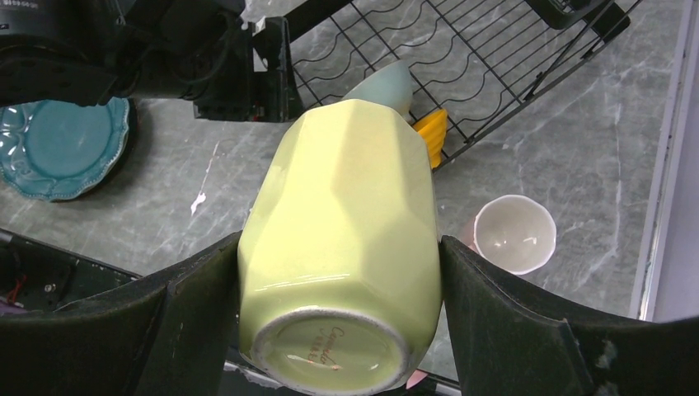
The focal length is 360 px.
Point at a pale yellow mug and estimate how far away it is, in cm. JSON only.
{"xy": [342, 223], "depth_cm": 11.0}
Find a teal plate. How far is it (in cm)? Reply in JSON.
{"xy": [62, 145], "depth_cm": 51.9}
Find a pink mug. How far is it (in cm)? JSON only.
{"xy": [510, 233], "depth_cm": 45.2}
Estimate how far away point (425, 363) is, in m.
0.457
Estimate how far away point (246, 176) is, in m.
0.519
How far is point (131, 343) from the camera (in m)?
0.072
